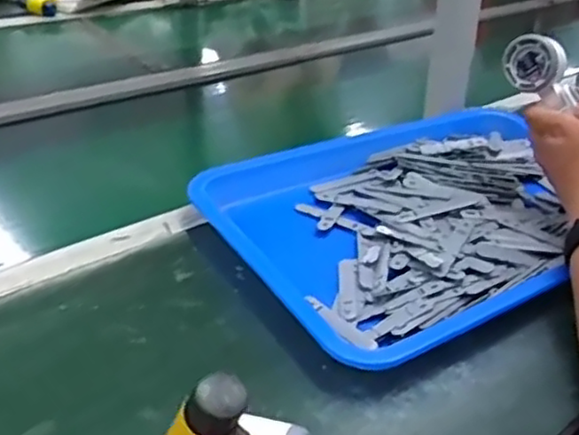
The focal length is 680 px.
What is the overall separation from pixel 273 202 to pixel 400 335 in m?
0.25

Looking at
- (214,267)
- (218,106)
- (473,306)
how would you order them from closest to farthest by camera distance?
(473,306)
(214,267)
(218,106)

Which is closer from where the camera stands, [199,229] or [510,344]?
[510,344]

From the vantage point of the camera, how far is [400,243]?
67.0cm

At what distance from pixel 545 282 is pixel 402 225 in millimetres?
165

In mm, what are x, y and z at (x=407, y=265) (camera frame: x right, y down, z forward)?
(114, 47, 646)

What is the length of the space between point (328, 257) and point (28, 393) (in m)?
0.29

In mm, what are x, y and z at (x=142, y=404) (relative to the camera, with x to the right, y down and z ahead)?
(-109, 141, 528)

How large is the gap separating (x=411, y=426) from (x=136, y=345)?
0.774 feet

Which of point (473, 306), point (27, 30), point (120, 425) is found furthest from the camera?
point (27, 30)

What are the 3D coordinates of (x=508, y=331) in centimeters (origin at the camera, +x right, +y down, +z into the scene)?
(19.8, 10.3, 59.2)

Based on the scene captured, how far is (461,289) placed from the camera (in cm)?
61.0

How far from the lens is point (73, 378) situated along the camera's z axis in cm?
54.7

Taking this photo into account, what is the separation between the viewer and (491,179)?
79.0 cm

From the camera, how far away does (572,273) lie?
57.4 centimetres

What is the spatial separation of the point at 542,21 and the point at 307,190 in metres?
1.73

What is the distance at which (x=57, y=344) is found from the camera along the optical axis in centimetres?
57.8

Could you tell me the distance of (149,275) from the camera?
0.66 metres

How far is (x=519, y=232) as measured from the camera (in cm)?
68.4

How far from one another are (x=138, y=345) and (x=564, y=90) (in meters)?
0.49

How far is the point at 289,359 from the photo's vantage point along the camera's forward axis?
0.57m

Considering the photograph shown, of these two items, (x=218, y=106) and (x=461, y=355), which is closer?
(x=461, y=355)

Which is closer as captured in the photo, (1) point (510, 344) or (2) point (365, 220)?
(1) point (510, 344)
